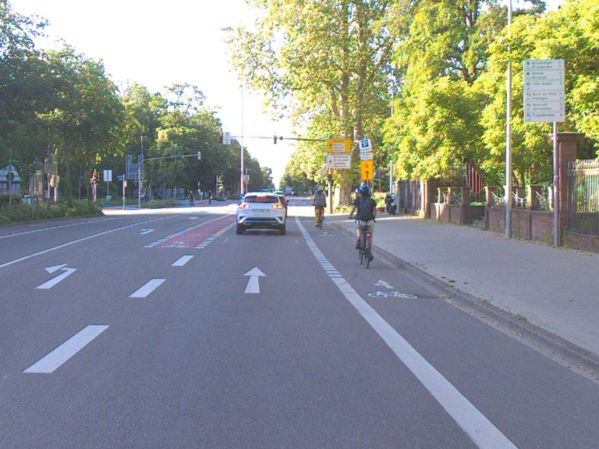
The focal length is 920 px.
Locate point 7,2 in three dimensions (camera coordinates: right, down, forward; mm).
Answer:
(-13924, -10074, 42898)

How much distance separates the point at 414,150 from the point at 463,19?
10.5 m

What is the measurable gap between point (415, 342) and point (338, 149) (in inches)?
2356

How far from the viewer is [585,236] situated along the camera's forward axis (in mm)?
22184

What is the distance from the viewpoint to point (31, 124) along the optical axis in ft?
170

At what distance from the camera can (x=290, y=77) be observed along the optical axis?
63.7 meters

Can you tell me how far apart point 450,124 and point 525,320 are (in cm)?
3001

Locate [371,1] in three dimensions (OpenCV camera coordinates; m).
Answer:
(5.06, -14.89, 64.24)

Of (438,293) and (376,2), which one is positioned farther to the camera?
(376,2)

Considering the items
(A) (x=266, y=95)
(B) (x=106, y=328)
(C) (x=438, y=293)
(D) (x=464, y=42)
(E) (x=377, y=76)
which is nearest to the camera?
(B) (x=106, y=328)

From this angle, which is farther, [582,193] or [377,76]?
[377,76]

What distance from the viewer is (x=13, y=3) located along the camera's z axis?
146 ft

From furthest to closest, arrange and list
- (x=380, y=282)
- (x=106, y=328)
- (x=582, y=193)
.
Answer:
(x=582, y=193)
(x=380, y=282)
(x=106, y=328)

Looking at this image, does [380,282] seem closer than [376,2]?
Yes

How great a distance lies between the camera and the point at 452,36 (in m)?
50.7

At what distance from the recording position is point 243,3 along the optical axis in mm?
70535

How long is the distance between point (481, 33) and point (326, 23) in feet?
46.7

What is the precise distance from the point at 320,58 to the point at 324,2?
14.2 feet

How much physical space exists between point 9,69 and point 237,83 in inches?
1214

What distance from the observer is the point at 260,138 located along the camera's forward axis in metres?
70.0

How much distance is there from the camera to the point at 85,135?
59.6 meters

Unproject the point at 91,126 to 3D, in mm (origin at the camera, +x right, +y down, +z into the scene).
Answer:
(-13475, -6044, 59001)

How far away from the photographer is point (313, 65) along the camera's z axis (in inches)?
2491
